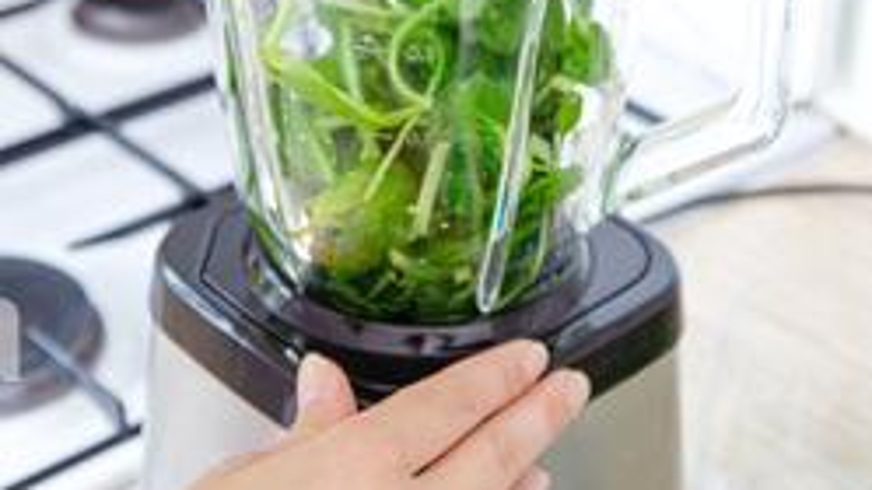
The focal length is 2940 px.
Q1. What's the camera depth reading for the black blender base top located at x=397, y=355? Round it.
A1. Roughly 90 cm from the viewpoint.

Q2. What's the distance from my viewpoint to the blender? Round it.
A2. It's about 88 cm away.

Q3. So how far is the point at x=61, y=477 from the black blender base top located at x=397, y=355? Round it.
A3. 18 cm

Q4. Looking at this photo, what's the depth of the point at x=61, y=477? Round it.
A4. Close to 102 cm.

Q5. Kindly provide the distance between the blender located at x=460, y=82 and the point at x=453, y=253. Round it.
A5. approx 6 cm

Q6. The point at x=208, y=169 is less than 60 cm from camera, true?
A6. no

